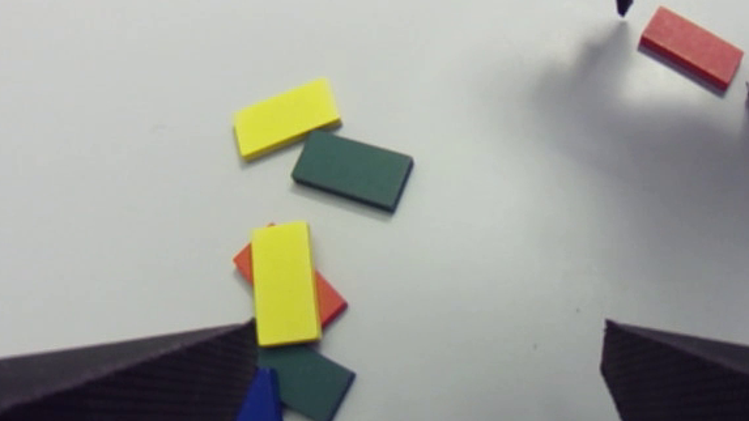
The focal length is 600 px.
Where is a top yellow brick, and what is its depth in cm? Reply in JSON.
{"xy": [297, 111], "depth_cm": 22.9}
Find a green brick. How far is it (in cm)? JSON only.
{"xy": [343, 166], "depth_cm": 21.8}
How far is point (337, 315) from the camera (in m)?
0.199
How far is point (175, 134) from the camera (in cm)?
23.9
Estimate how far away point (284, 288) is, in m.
0.195
